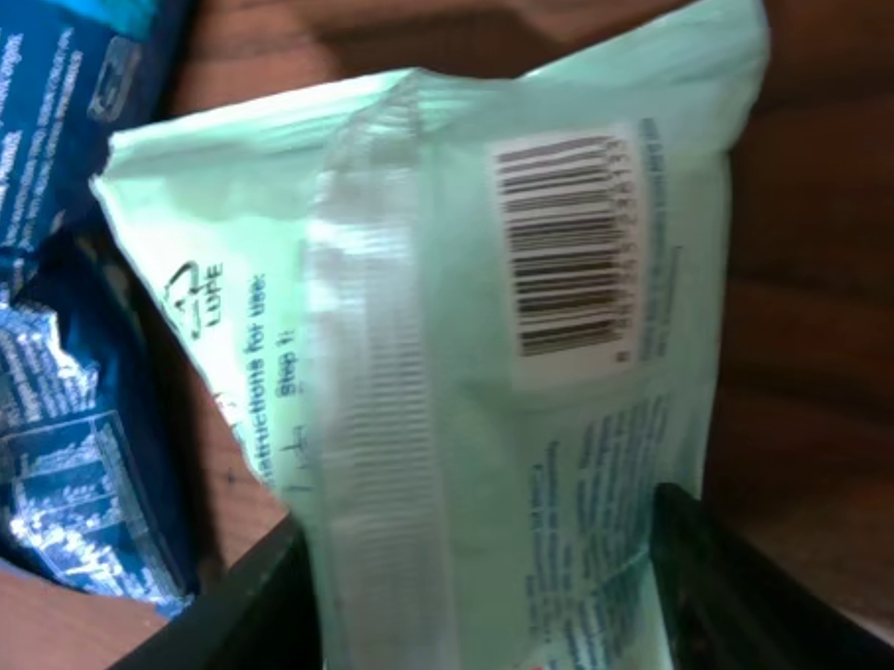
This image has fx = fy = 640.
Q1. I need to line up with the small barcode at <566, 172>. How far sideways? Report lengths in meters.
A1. 0.010 meters to the right

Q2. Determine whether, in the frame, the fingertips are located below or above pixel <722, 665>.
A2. above

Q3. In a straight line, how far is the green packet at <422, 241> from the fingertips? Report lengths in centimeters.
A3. 5.1 centimeters

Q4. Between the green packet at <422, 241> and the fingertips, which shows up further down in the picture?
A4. the fingertips

